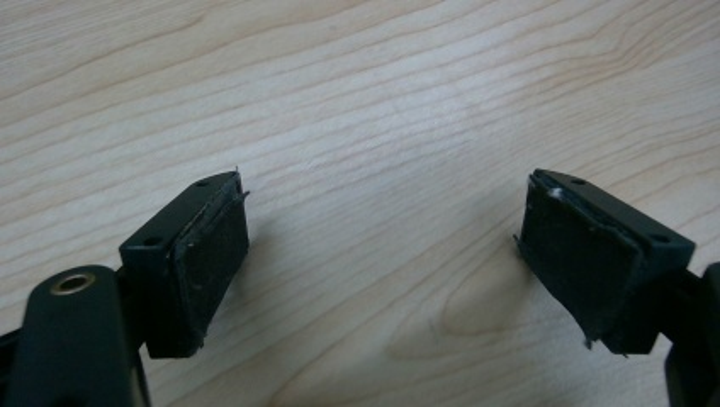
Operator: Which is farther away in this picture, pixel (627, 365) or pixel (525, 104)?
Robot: pixel (525, 104)
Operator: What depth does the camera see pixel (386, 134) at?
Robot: 11.5 centimetres
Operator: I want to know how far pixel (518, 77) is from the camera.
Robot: 12.3 centimetres
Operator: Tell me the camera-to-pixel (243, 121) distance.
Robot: 11.7 centimetres
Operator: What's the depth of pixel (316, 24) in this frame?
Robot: 13.2 centimetres
